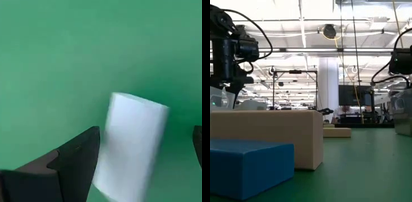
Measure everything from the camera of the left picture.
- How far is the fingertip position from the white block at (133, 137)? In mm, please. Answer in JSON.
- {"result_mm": 14}
